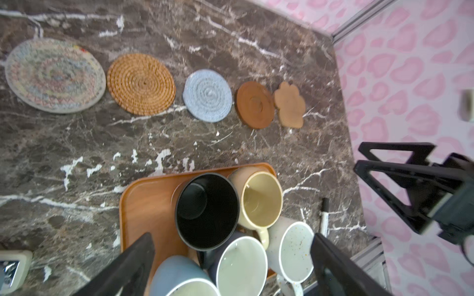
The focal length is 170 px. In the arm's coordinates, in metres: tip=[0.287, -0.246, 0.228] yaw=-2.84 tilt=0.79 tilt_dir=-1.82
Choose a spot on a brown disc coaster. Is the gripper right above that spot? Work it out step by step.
Brown disc coaster: at (140, 81)
Going straight down, the gripper lands at: (169, 202)
Gap right in the image ≈ -0.059 m
Gap up in the image ≈ 0.193 m
Image right, in the arm's axes = (cos(yaw), sin(yaw)) = (cos(-2.84), sin(-2.84)) = (-0.955, -0.297)
Image up, in the arm's axes = (-sin(yaw), cos(yaw)) = (0.297, -0.955)
Move = gap right × image right + gap up × image up = -0.059 × (-0.955, -0.297) + 0.193 × (0.297, -0.955) = (0.114, -0.167) m
New position = tip + move = (0.287, -0.246) + (0.114, -0.167) = (0.401, -0.413) m
Length of the move = √(0.114² + (-0.167)²) = 0.202 m
Lined up (within 0.02 m)? 0.202 ≥ 0.02, so no
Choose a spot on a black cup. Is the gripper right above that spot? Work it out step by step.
Black cup: at (208, 205)
Going straight down, the gripper lands at: (169, 202)
Gap right in the image ≈ 0.065 m
Gap up in the image ≈ -0.008 m
Image right, in the arm's axes = (cos(yaw), sin(yaw)) = (cos(-2.84), sin(-2.84)) = (-0.955, -0.297)
Image up, in the arm's axes = (-sin(yaw), cos(yaw)) = (0.297, -0.955)
Move = gap right × image right + gap up × image up = 0.065 × (-0.955, -0.297) + (-0.008) × (0.297, -0.955) = (-0.064, -0.012) m
New position = tip + move = (0.287, -0.246) + (-0.064, -0.012) = (0.223, -0.258) m
Length of the move = √((-0.064)² + (-0.012)²) = 0.065 m
Lined up (within 0.02 m)? 0.065 ≥ 0.02, so no
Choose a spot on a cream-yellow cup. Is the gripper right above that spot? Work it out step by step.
Cream-yellow cup: at (257, 185)
Going straight down, the gripper lands at: (169, 202)
Gap right in the image ≈ 0.155 m
Gap up in the image ≈ 0.024 m
Image right, in the arm's axes = (cos(yaw), sin(yaw)) = (cos(-2.84), sin(-2.84)) = (-0.955, -0.297)
Image up, in the arm's axes = (-sin(yaw), cos(yaw)) = (0.297, -0.955)
Move = gap right × image right + gap up × image up = 0.155 × (-0.955, -0.297) + 0.024 × (0.297, -0.955) = (-0.141, -0.069) m
New position = tip + move = (0.287, -0.246) + (-0.141, -0.069) = (0.146, -0.315) m
Length of the move = √((-0.141)² + (-0.069)²) = 0.157 m
Lined up (within 0.02 m)? 0.157 ≥ 0.02, so no
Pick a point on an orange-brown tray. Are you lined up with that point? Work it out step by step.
Orange-brown tray: at (145, 208)
Going straight down, the gripper lands at: (169, 202)
Gap right in the image ≈ -0.037 m
Gap up in the image ≈ -0.006 m
Image right, in the arm's axes = (cos(yaw), sin(yaw)) = (cos(-2.84), sin(-2.84)) = (-0.955, -0.297)
Image up, in the arm's axes = (-sin(yaw), cos(yaw)) = (0.297, -0.955)
Move = gap right × image right + gap up × image up = -0.037 × (-0.955, -0.297) + (-0.006) × (0.297, -0.955) = (0.034, 0.017) m
New position = tip + move = (0.287, -0.246) + (0.034, 0.017) = (0.321, -0.229) m
Length of the move = √(0.034² + 0.017²) = 0.038 m
Lined up (within 0.02 m)? 0.038 ≥ 0.02, so no
